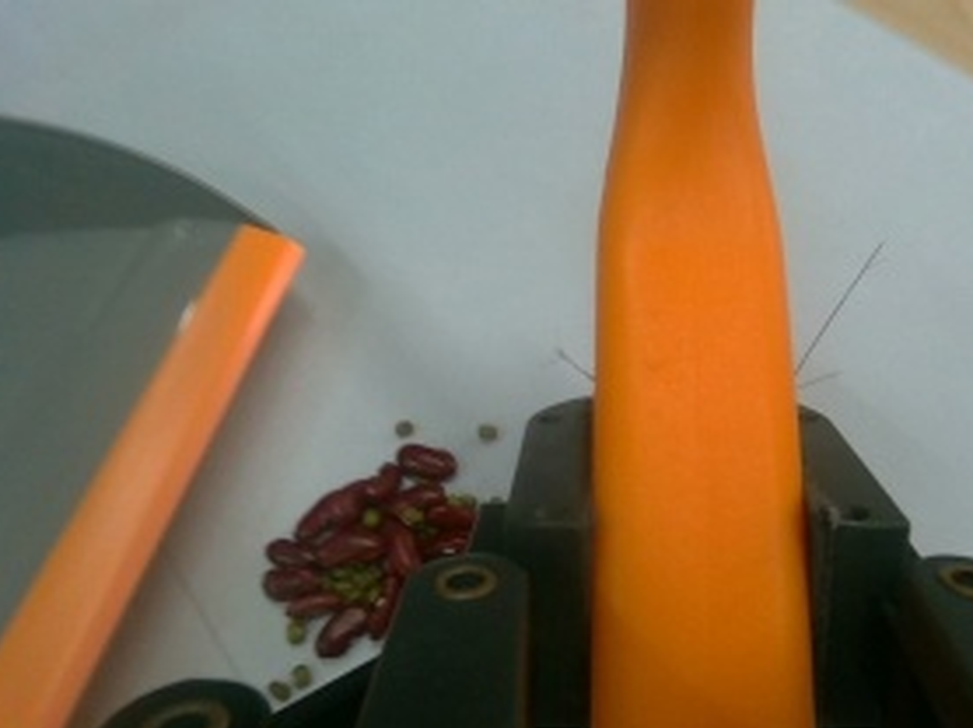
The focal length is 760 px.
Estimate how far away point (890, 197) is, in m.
0.24
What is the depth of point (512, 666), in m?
0.06
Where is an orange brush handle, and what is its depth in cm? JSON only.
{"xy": [701, 726], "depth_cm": 7.4}
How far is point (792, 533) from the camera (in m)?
0.08
